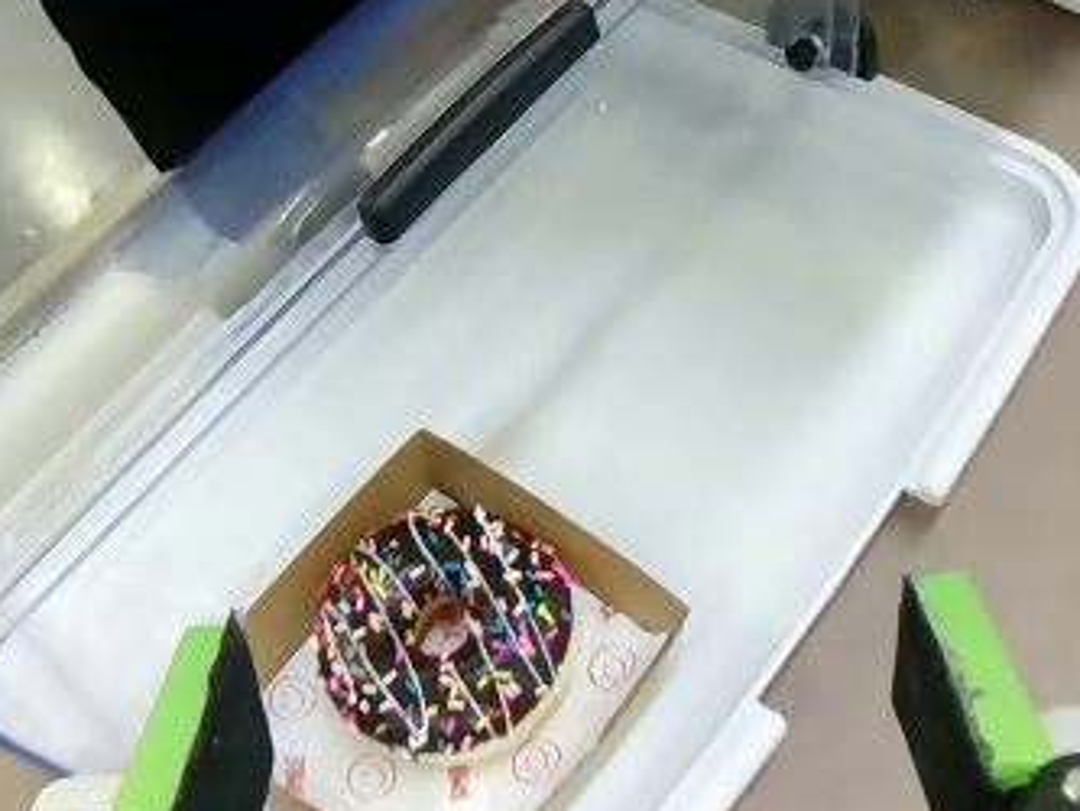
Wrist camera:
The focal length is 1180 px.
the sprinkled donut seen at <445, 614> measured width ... 9.2 cm.
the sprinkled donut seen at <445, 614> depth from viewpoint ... 39.6 cm.
